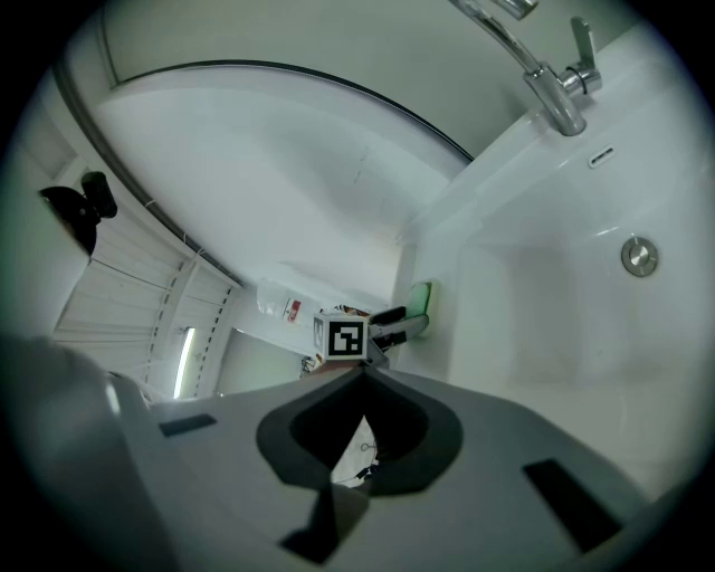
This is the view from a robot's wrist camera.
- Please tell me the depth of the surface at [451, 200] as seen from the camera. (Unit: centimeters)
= 34.2
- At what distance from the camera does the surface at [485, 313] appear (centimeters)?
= 23.7
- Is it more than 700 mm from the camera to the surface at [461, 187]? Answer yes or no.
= No
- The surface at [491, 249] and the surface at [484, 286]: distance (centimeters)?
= 7.4
